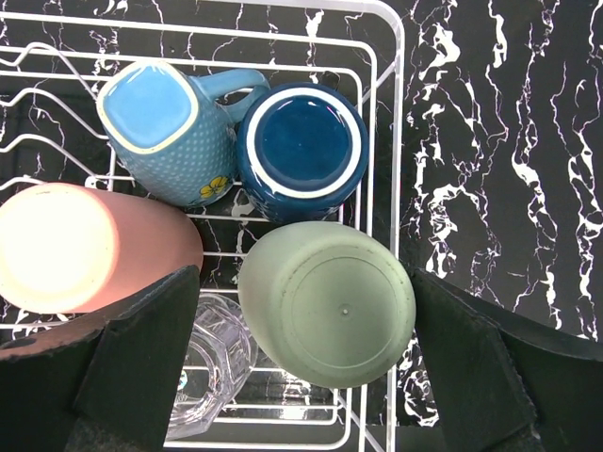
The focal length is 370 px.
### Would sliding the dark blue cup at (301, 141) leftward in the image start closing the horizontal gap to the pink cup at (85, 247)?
yes

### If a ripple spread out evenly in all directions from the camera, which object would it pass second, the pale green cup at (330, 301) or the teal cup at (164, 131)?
the teal cup

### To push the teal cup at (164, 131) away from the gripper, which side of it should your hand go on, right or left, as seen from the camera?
right

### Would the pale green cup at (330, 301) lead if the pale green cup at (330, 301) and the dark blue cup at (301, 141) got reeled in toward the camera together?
yes

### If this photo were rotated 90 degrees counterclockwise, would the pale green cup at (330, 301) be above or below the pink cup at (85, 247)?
above

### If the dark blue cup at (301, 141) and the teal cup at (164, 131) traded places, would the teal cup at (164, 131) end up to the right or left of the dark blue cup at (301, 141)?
right

